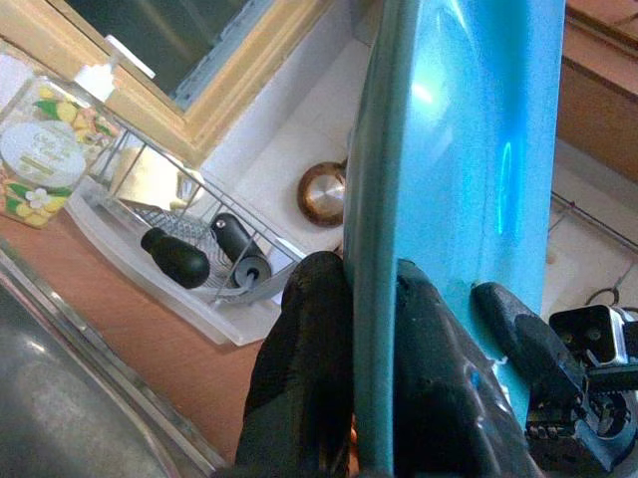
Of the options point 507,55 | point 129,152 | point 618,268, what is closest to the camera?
point 507,55

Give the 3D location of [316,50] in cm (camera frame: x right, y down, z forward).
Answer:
(-1.4, -40.7, 85.4)

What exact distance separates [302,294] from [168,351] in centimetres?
30.8

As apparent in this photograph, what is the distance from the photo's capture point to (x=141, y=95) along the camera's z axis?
0.594 meters

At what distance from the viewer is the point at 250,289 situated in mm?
598

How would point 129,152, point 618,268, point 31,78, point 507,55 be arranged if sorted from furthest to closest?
1. point 618,268
2. point 129,152
3. point 31,78
4. point 507,55

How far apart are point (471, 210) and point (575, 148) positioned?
81.9 cm

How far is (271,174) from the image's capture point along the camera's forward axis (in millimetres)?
927

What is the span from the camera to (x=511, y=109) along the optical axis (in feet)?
0.617

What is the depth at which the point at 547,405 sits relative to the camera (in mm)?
208

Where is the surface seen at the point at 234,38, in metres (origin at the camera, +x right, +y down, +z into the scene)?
(-0.163, -0.374, 0.738)

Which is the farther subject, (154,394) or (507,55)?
(154,394)

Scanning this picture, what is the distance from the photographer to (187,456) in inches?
9.00

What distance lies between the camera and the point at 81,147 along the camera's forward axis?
1.169ft

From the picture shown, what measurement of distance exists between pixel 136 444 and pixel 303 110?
0.823 meters

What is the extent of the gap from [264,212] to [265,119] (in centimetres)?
20.6

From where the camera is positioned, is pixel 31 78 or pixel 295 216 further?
pixel 295 216

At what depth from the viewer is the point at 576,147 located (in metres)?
0.836

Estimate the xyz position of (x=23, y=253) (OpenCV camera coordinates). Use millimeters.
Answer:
(-237, 10, 316)

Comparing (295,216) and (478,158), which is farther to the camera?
(295,216)

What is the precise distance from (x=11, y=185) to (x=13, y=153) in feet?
0.090

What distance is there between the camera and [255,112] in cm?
81.5

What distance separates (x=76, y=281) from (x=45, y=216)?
78 millimetres
